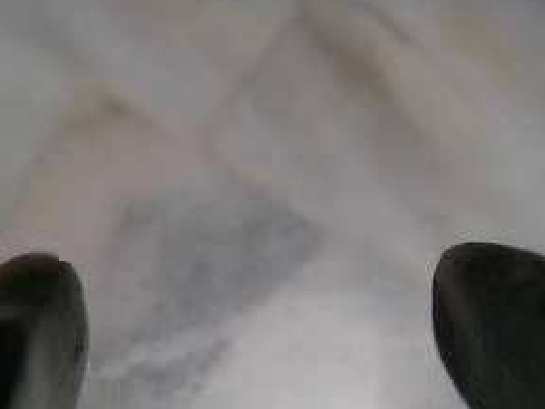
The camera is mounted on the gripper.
How far away does the pale marble floor at (199, 59) sit from the point where this was shot?
Approximately 73.3 centimetres
Where along the depth axis is point (48, 84), counting from the camera?
Approximately 70.4 centimetres
What is the distance between the camera and point (343, 128)?
Approximately 73.9 centimetres
Please report the distance between the lens and point (338, 92).
Approximately 74.7 centimetres
Where along the depth axis is point (227, 331), counting from the camera?
Approximately 68.0 centimetres
Along the viewing direction, how far away is point (153, 113)?
Approximately 71.2 centimetres
What's the length of the vector from point (227, 331) to the pale marble floor at (199, 59)?
Approximately 25.9 centimetres
I'd like the distance from the camera to point (241, 404).
Approximately 66.9 centimetres
